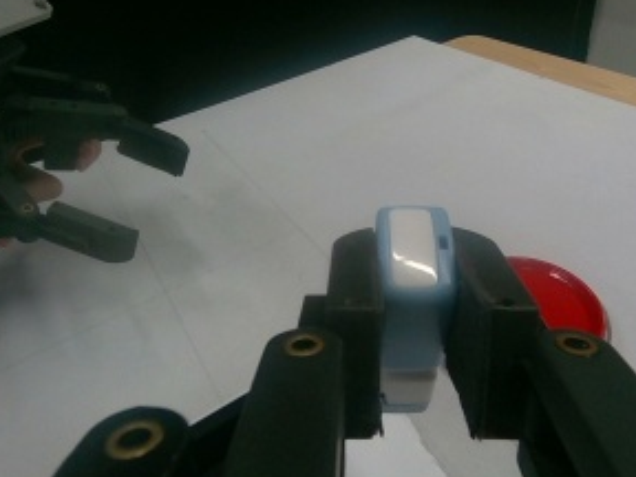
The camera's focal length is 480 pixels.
**Question:** The spot at pixel (615, 124) and the spot at pixel (314, 47): which is further from the camera?
**Answer:** the spot at pixel (314, 47)

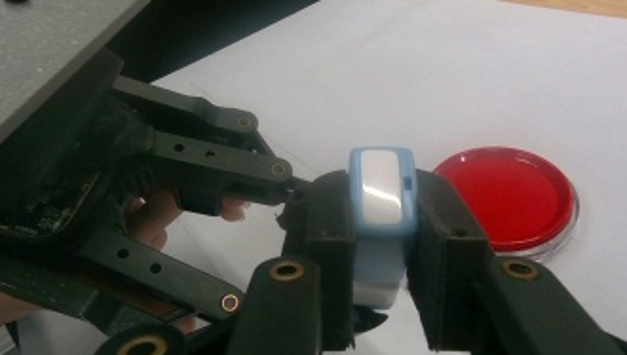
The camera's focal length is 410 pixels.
**Question:** The spot at pixel (451, 194) and the spot at pixel (519, 281): which is further from the camera?
**Answer:** the spot at pixel (451, 194)

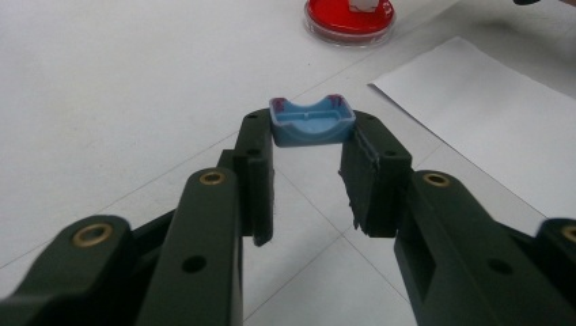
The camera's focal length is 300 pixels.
**Question:** The spot at pixel (341, 124) and the spot at pixel (112, 147): which is further from the camera?
**Answer:** the spot at pixel (112, 147)

